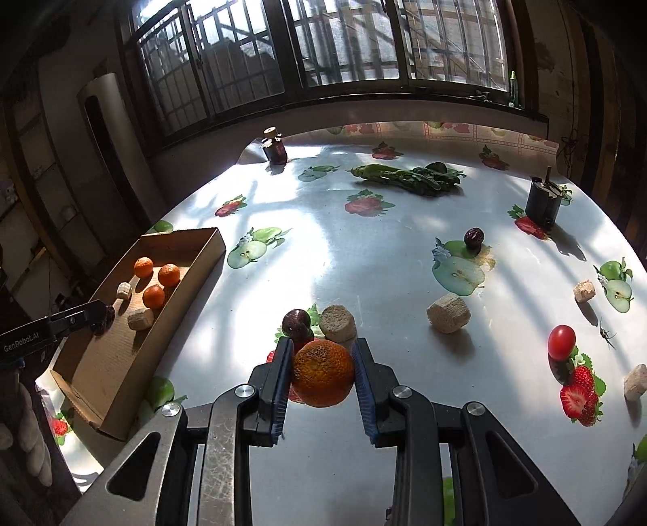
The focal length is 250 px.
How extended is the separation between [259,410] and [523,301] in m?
0.26

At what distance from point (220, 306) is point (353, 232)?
18.6cm

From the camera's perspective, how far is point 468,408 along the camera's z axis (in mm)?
63

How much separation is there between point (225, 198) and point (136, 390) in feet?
1.41

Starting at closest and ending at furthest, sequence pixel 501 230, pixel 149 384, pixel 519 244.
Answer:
1. pixel 149 384
2. pixel 519 244
3. pixel 501 230

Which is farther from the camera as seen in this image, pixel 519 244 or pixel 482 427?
pixel 519 244

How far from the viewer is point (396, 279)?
0.796ft

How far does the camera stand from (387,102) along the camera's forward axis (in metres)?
0.93

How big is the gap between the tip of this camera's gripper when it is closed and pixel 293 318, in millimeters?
82

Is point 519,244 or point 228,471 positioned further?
point 519,244

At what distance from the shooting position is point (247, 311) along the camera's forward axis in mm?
250

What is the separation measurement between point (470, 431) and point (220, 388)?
0.20 metres

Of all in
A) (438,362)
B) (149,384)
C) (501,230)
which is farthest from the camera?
(501,230)

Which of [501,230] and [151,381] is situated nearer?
[151,381]

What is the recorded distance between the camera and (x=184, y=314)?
10.27 inches

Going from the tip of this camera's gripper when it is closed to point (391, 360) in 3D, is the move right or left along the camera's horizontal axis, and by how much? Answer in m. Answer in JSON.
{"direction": "right", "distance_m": 0.056}

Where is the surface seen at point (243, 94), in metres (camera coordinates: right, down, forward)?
(-0.516, -1.250, 1.274)

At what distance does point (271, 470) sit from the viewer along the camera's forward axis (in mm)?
135

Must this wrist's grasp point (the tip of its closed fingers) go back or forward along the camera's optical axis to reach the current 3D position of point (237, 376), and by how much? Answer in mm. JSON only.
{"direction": "forward", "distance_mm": 68}

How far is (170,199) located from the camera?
1.79 meters

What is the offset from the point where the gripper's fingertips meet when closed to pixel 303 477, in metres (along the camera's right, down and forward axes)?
(-0.013, 0.099, 0.001)

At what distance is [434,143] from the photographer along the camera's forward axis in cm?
48.5

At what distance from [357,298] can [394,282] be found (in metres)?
0.04

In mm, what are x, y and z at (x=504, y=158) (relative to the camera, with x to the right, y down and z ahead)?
(439, -287, 413)

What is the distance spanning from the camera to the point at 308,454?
5.60 inches

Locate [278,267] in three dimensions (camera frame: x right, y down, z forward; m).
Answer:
(-0.049, -0.014, 0.291)

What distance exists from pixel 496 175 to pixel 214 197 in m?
0.62
